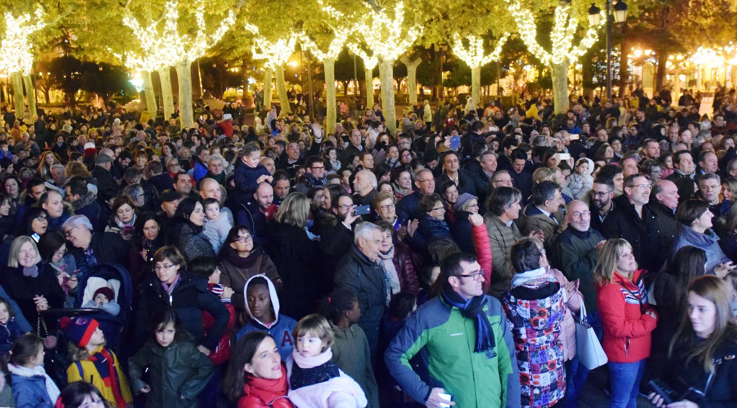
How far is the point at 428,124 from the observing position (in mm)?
24250

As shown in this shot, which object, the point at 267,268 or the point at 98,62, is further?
the point at 98,62

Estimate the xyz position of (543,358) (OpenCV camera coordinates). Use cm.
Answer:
(114, 100, 455)

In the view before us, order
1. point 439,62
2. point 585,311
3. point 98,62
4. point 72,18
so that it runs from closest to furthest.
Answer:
point 585,311 → point 72,18 → point 98,62 → point 439,62

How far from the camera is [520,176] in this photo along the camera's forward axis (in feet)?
32.1

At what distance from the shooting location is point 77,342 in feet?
15.6

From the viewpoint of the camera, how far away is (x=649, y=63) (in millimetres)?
43656

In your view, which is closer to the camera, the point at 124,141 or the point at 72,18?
the point at 124,141

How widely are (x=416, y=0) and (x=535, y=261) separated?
697 inches

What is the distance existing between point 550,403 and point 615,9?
1531 centimetres

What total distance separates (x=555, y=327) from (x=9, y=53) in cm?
2721

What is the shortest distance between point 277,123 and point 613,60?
84.8 ft

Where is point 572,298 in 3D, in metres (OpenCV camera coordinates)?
(1.47, 0.68, 5.05)

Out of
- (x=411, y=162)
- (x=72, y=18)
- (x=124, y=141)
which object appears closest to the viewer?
(x=411, y=162)

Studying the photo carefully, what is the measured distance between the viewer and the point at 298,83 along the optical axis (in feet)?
186

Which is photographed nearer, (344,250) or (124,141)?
(344,250)

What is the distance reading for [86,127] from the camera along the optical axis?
24.2 metres

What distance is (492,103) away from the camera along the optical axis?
26250mm

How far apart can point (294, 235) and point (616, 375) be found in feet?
9.52

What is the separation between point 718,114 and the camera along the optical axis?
17453 mm

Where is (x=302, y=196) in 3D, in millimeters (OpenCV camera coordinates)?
(-607, -73, 6438)

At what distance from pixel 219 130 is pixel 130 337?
1432cm

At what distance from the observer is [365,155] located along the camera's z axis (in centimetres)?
1016
